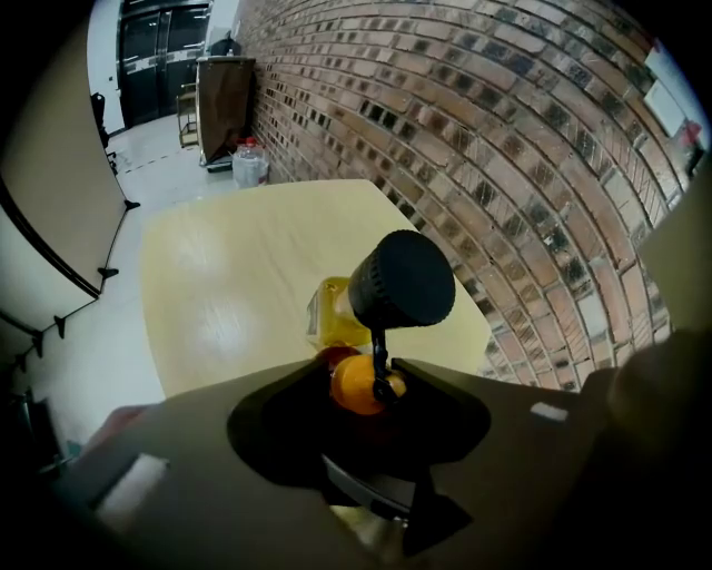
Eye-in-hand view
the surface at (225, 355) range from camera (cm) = 17
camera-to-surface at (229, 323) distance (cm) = 19
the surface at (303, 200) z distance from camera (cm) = 35
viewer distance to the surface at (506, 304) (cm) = 35
